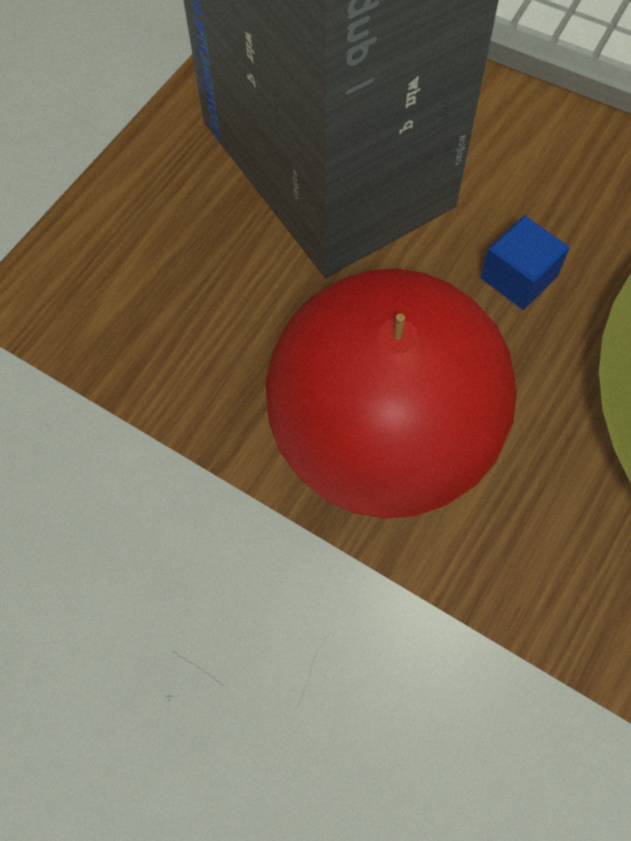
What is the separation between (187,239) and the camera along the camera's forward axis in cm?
37.1

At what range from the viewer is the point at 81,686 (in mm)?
297

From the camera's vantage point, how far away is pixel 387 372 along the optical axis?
0.261m

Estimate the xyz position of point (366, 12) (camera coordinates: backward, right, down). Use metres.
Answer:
(-0.255, 0.014, -0.113)

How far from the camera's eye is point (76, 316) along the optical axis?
0.356 metres

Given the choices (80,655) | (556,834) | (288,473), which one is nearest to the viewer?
(556,834)

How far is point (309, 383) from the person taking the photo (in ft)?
0.883

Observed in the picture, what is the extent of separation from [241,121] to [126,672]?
0.206 m

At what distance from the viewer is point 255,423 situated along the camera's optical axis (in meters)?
0.336

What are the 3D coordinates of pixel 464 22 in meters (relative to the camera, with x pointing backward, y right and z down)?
(-0.283, 0.046, -0.123)

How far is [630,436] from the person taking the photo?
311mm

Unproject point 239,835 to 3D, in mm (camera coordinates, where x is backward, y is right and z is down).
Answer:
(-278, -23, 126)

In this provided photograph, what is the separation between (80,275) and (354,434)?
0.515 feet

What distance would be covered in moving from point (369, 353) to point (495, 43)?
20.8 centimetres

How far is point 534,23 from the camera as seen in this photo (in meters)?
0.397

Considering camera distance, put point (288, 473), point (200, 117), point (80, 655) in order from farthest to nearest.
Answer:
1. point (200, 117)
2. point (288, 473)
3. point (80, 655)

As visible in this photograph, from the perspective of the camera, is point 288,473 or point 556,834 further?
point 288,473

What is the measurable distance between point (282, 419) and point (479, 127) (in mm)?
188

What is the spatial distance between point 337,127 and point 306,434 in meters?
0.098

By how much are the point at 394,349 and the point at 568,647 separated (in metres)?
0.118

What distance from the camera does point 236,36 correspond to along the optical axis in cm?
31.1

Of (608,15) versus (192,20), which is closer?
(192,20)

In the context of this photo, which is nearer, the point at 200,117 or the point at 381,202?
the point at 381,202
